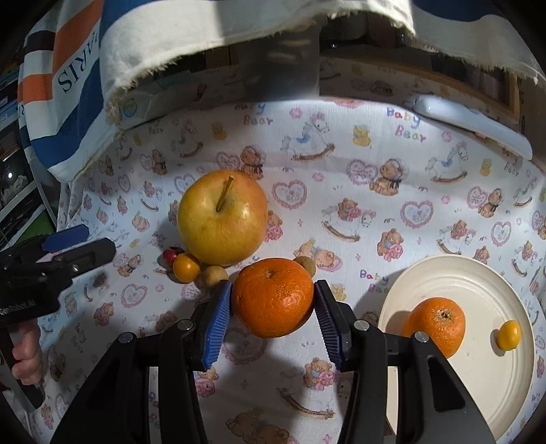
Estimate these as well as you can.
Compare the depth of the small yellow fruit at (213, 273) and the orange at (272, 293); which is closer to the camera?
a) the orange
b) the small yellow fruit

a

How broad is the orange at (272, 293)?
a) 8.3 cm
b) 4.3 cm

b

